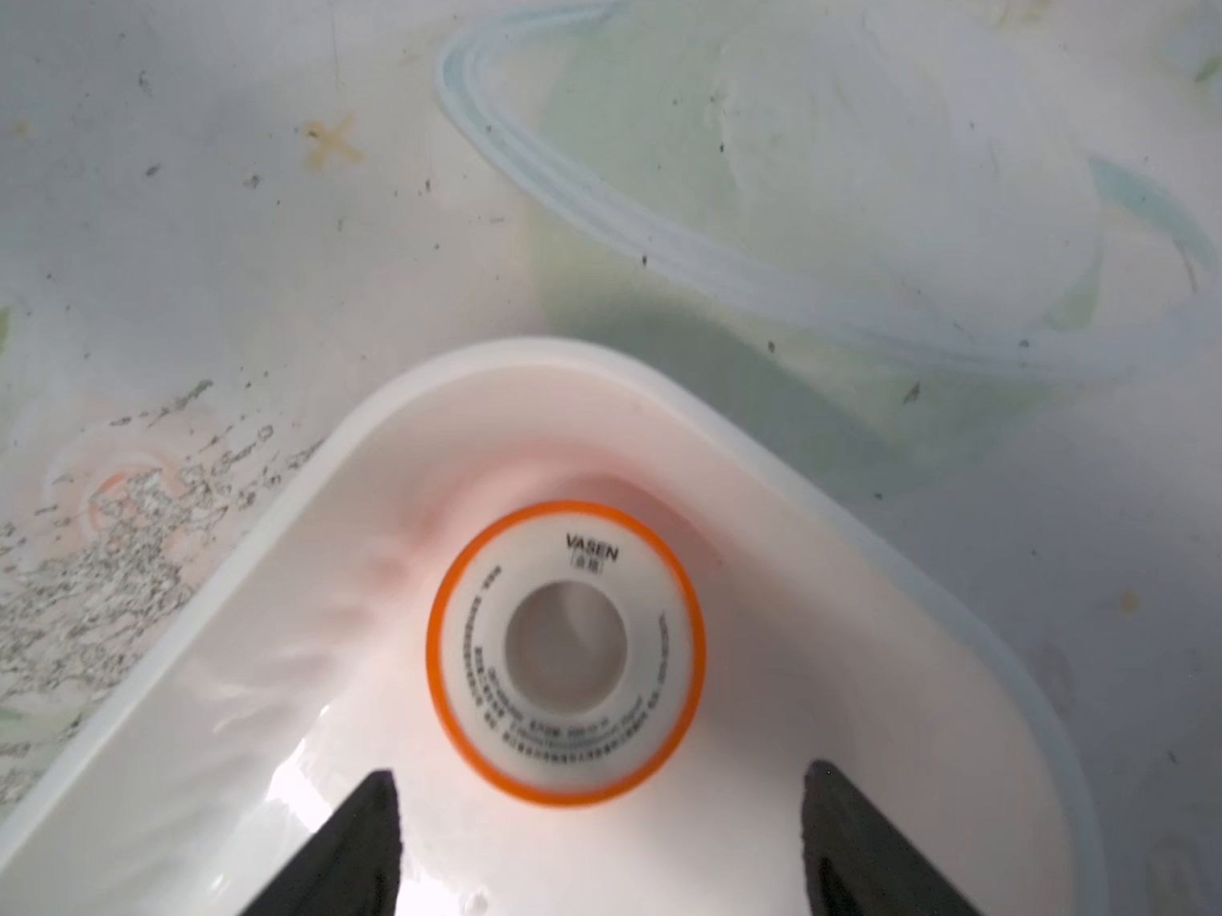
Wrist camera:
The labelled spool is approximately 70 millimetres in width.
